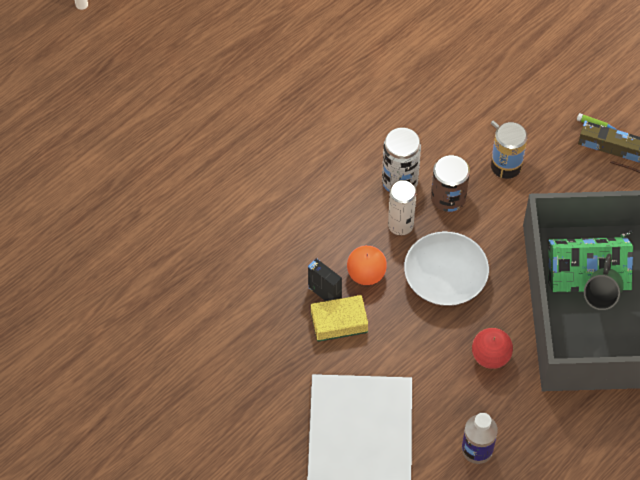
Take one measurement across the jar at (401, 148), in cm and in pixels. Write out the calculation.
Real span ~ 10.9 cm
Edge pixels: (400, 180), (403, 128)
Apparent span = sqrt((403 - 400)**2 + (180 - 128)**2) = 52 px
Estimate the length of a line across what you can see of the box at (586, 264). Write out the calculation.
Real span ~ 16.5 cm
Edge pixels: (548, 265), (632, 263)
Apparent span = sqrt((632 - 548)**2 + (265 - 263)**2) = 84 px
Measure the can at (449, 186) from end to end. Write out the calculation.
Real span ~ 12.2 cm
Edge pixels: (447, 211), (453, 155)
Apparent span = sqrt((453 - 447)**2 + (211 - 155)**2) = 56 px
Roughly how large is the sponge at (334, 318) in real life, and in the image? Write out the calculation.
Real span ~ 10.3 cm
Edge pixels: (313, 323), (365, 313)
Apparent span = sqrt((365 - 313)**2 + (323 - 313)**2) = 53 px
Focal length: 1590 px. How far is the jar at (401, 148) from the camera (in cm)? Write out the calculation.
Distance = focal length * real span / apparent span = 1590 * 10.9 / 52 = 333.3 cm
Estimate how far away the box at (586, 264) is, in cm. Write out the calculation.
Distance = focal length * real span / apparent span = 1590 * 16.5 / 84 = 312.3 cm
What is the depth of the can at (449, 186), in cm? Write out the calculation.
Distance = focal length * real span / apparent span = 1590 * 12.2 / 56 = 346.4 cm
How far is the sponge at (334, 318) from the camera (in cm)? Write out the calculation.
Distance = focal length * real span / apparent span = 1590 * 10.3 / 53 = 309.0 cm
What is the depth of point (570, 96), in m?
3.465
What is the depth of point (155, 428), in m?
3.070
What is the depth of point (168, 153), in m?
3.396
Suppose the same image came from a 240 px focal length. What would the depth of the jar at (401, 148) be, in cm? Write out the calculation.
Distance = focal length * real span / apparent span = 240 * 10.9 / 52 = 50.3 cm
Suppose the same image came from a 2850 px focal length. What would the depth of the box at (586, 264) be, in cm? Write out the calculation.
Distance = focal length * real span / apparent span = 2850 * 16.5 / 84 = 559.8 cm
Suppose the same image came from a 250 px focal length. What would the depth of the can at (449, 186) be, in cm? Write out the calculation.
Distance = focal length * real span / apparent span = 250 * 12.2 / 56 = 54.5 cm
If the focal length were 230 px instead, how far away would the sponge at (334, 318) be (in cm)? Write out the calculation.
Distance = focal length * real span / apparent span = 230 * 10.3 / 53 = 44.7 cm
